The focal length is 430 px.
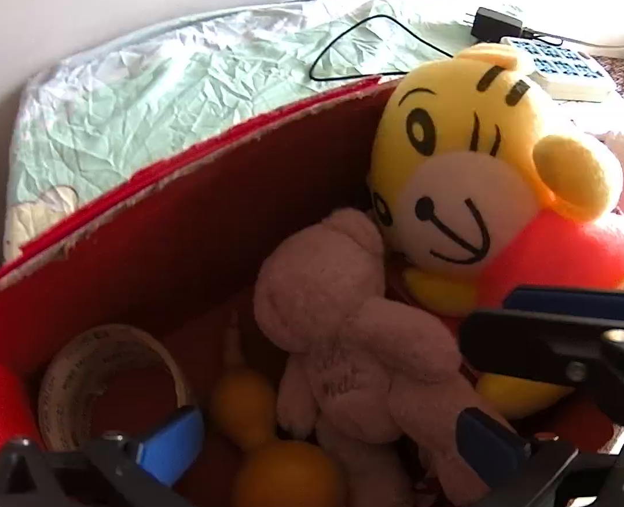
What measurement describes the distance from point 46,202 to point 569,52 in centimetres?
64.6

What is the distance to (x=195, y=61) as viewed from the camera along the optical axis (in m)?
0.430

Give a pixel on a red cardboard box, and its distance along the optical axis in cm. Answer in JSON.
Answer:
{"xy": [184, 247], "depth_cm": 20.5}

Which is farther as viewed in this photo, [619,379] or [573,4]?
[573,4]

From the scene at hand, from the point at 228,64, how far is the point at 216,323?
300 mm

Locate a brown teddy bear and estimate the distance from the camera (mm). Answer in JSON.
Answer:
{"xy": [352, 363], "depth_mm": 182}

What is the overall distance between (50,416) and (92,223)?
0.348 ft

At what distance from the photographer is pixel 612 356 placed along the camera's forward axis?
82 millimetres

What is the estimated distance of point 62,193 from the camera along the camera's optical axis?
32.4 centimetres

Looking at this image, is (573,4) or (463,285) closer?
(463,285)

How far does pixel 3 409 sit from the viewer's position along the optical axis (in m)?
0.142

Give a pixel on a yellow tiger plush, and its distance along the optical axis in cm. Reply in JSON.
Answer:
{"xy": [468, 154], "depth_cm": 16.8}

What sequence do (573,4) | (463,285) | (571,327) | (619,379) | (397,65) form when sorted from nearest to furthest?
(619,379) < (571,327) < (463,285) < (397,65) < (573,4)

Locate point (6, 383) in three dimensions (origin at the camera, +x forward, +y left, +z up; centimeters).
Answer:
(16.0, 14.6, -5.5)

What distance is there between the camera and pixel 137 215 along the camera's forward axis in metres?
0.168

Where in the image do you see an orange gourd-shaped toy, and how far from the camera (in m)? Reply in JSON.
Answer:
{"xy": [288, 490], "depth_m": 0.175}

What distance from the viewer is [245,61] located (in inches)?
17.08

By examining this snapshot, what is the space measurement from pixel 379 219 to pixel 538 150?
0.091 meters

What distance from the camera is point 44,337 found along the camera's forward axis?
0.579 ft

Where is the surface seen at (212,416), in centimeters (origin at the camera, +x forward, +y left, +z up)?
(21.1, 5.4, -8.4)

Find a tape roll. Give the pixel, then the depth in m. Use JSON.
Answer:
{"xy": [109, 380], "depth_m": 0.235}

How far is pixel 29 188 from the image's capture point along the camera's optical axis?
0.326m
